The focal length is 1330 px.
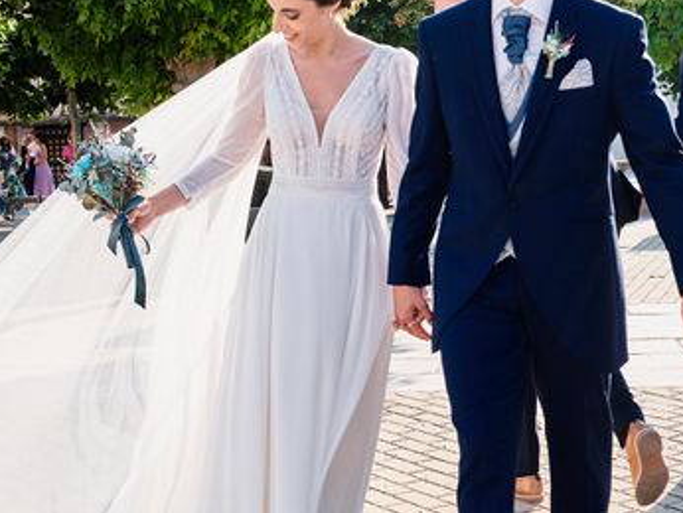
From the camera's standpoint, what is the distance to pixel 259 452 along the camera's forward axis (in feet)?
13.3

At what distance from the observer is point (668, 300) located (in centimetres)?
1225

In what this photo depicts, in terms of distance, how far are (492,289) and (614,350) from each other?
15.1 inches

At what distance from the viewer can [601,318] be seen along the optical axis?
11.9 ft

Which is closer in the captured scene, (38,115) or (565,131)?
(565,131)

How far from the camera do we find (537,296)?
11.7 feet

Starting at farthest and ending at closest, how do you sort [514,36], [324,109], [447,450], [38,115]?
[38,115] → [447,450] → [324,109] → [514,36]

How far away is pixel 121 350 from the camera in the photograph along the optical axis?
4.64 meters

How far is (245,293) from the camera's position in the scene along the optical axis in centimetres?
419

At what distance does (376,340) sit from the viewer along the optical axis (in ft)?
13.8

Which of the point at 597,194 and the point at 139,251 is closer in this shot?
the point at 597,194

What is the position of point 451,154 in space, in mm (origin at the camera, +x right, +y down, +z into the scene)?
(306, -284, 3770)

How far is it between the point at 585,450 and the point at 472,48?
118 centimetres

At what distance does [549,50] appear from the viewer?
3509 mm

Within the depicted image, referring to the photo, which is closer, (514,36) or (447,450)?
(514,36)

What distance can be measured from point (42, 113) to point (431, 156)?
79.2ft

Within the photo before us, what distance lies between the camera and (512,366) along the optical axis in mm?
3620

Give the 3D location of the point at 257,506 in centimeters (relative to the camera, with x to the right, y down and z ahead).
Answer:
(-26, 76, 402)

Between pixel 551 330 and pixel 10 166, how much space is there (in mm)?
31385

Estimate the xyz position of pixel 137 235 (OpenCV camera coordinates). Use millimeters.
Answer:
(-695, -71, 4486)

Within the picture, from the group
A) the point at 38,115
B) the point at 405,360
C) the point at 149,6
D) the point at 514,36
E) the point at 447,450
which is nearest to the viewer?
the point at 514,36

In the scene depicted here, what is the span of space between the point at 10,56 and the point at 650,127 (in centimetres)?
2114

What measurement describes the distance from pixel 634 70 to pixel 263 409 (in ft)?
4.89
